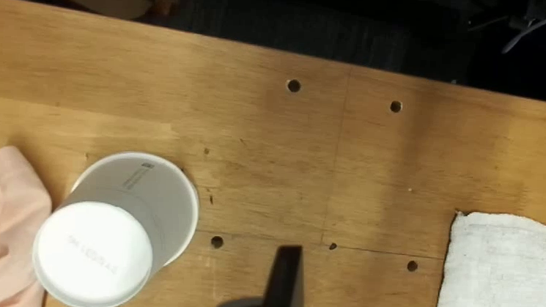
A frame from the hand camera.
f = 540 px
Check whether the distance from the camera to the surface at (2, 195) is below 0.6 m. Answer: yep
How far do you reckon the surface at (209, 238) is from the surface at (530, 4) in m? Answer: The direct distance between the surface at (209, 238) and the surface at (530, 4) works out to 0.438 m.
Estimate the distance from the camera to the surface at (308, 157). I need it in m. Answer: Along the camera's viewing axis, the surface at (308, 157) is 0.426 m out.
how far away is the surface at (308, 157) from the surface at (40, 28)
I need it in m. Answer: distance from the surface at (40, 28) to the surface at (308, 157) is roughly 0.210 m
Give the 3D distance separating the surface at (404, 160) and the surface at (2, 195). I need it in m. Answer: As the crow flies, the surface at (404, 160) to the surface at (2, 195) is 0.297 m.
